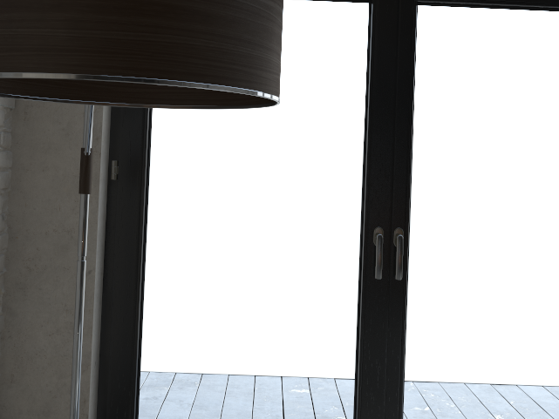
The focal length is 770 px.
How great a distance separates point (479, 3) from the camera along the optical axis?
10.1 feet

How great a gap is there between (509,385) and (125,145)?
151 inches

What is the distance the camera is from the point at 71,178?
296 cm

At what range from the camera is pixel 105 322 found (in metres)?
3.14

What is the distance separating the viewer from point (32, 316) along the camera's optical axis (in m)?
2.99

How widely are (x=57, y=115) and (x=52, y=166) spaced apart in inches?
7.8

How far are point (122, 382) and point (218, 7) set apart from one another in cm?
235

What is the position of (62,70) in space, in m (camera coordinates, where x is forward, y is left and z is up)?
(1.02, 0.29, 0.19)

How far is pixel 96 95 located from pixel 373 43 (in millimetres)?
1757

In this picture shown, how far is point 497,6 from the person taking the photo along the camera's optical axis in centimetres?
310

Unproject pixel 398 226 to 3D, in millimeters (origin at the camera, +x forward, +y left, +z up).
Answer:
(3125, -478, -68)

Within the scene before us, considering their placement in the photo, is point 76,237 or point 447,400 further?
point 447,400

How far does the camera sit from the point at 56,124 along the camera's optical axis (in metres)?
2.95

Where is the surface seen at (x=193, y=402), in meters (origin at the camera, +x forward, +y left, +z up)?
(5.08, 0.55, -1.23)

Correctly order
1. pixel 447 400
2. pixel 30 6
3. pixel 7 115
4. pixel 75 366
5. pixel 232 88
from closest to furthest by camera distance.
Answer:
pixel 30 6
pixel 232 88
pixel 75 366
pixel 7 115
pixel 447 400

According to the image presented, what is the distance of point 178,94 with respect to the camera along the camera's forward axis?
1.56m

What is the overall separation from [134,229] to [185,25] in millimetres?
2130

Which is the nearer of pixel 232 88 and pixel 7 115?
pixel 232 88

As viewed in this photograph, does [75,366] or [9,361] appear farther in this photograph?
[9,361]

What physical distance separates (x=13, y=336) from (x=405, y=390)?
3253 millimetres

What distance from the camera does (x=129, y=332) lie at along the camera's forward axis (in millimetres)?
3136

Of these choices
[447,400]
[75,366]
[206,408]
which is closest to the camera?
[75,366]

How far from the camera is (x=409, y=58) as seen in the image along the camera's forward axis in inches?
121
